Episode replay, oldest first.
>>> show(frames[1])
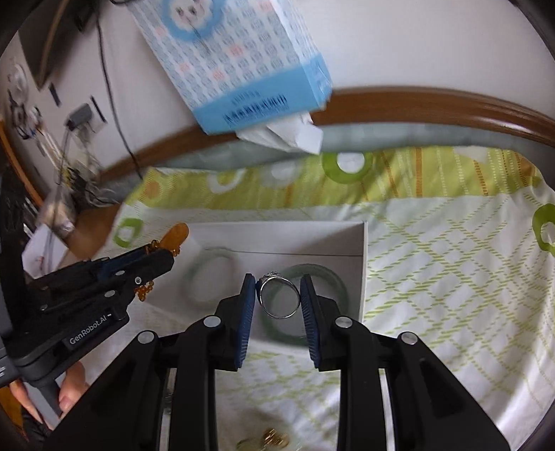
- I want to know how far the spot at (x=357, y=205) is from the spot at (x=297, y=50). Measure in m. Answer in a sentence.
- They're about 0.166 m apart.
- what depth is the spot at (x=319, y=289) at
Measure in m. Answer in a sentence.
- I'd estimate 0.172 m.
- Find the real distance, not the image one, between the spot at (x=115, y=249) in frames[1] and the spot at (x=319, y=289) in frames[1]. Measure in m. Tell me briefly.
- About 0.334 m.
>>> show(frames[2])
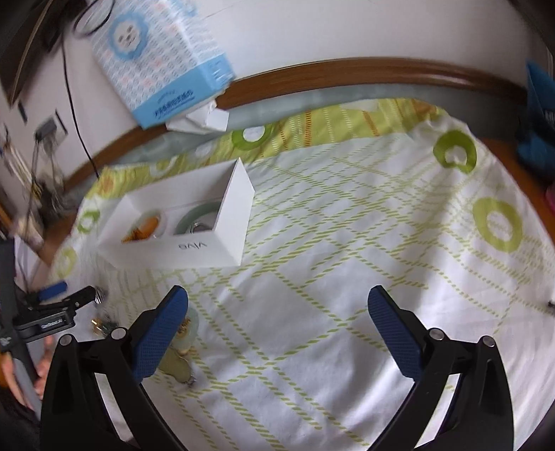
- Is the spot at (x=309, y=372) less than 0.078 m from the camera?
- no
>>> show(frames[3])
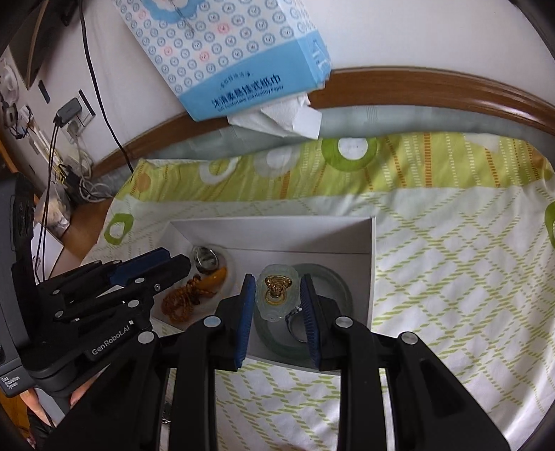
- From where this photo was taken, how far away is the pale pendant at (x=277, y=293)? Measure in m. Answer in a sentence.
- It's 0.124 m away.
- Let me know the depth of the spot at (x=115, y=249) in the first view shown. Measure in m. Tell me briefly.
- Depth: 0.294 m.
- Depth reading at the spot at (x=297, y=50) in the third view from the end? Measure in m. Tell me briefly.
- Depth: 0.139 m.
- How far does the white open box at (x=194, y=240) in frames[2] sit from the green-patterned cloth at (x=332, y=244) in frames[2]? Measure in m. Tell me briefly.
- approx 0.105 m
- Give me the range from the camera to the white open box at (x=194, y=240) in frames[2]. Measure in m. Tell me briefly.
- Roughly 0.154 m from the viewpoint.
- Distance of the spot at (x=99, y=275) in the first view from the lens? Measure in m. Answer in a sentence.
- That's 0.120 m.
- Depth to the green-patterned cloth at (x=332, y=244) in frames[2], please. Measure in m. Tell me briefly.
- Depth: 0.166 m.
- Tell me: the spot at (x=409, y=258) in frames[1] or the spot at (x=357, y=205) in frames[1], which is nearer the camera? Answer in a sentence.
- It looks like the spot at (x=409, y=258) in frames[1] is nearer.
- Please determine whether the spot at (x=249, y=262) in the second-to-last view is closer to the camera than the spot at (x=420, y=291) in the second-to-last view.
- no
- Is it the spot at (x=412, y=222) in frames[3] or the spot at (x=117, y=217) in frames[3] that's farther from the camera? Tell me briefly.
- The spot at (x=117, y=217) in frames[3], I'd say.
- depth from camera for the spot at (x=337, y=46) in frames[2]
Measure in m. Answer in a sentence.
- I'd say 0.227 m.
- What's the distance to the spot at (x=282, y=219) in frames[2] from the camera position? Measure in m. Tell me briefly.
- About 0.198 m.
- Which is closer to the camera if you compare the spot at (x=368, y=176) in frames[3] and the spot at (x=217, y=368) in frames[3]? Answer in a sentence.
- The spot at (x=217, y=368) in frames[3] sits closer.
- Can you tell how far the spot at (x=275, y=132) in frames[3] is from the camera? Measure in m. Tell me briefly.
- Roughly 0.233 m.
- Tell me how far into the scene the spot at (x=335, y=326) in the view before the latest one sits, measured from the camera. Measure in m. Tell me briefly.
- Roughly 0.124 m.
